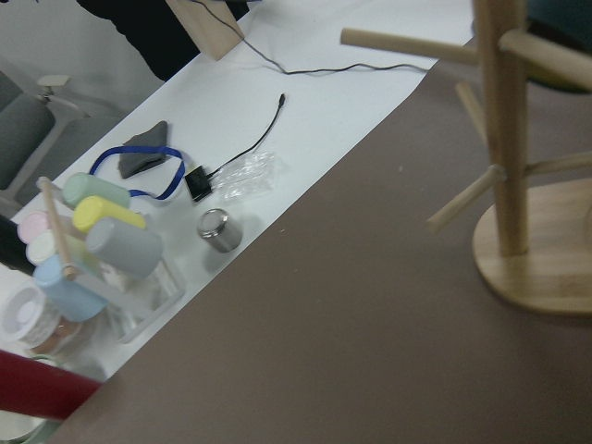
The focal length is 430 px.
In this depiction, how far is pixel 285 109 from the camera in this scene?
810 millimetres

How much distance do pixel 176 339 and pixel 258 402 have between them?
0.527 ft

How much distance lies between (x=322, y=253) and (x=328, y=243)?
0.051ft

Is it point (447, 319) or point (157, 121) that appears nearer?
point (447, 319)

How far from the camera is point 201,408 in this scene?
0.505m

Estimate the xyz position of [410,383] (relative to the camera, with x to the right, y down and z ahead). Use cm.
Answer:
(10.9, 15.2, 41.2)

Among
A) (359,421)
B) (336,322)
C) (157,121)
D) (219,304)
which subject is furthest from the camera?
(157,121)

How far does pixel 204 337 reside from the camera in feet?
1.820

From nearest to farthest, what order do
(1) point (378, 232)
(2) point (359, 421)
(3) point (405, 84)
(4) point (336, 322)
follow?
(2) point (359, 421) → (4) point (336, 322) → (1) point (378, 232) → (3) point (405, 84)

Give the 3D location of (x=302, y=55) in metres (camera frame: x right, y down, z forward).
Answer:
(0.011, -0.342, 0.868)

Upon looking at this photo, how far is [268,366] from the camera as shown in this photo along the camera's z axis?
0.494 meters

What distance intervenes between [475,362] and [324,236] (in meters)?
0.233

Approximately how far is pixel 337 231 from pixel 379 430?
23.5cm

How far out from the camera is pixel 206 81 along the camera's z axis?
995mm

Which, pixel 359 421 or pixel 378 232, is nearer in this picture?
pixel 359 421

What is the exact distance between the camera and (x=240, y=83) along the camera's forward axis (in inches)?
36.31

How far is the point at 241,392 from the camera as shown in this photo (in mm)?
492

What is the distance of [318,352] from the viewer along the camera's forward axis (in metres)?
0.475

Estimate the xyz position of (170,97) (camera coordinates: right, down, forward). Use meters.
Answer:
(-0.306, -0.309, 1.045)

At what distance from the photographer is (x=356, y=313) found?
0.477m

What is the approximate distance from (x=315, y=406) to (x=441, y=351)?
0.140 metres

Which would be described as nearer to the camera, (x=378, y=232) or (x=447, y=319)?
(x=447, y=319)

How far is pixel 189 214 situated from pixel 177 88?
0.432m
